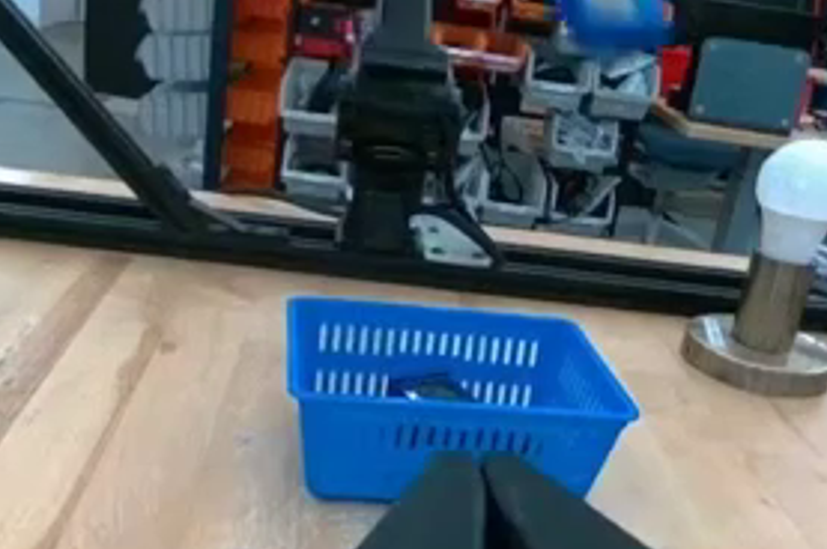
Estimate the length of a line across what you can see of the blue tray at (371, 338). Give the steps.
Physical span ≈ 15.0 cm
Edges: (297, 399), (628, 399)
Span in pixels = 628 − 297 = 331 px
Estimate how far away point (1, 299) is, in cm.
59.0
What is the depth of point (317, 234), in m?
0.732
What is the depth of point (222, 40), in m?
2.466
